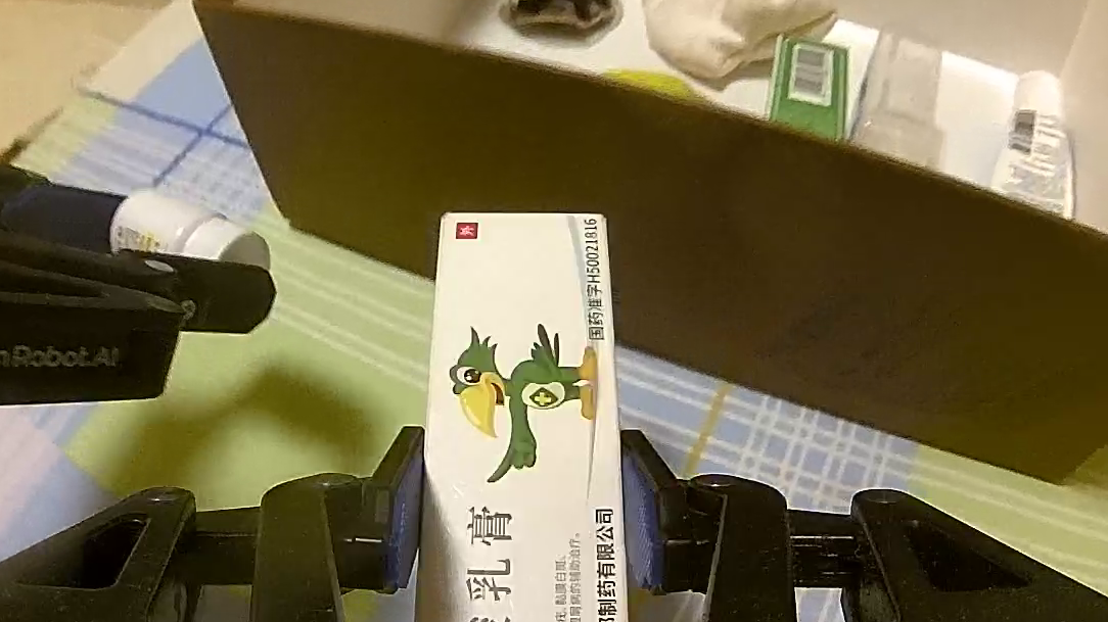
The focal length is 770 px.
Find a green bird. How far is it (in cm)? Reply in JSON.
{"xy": [537, 385], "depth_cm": 13.8}
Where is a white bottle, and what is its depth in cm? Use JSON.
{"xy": [151, 224], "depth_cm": 20.2}
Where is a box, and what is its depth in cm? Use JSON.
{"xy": [912, 301], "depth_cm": 19.4}
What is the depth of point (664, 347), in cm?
26.8
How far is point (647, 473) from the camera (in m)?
0.113
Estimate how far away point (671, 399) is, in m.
0.266
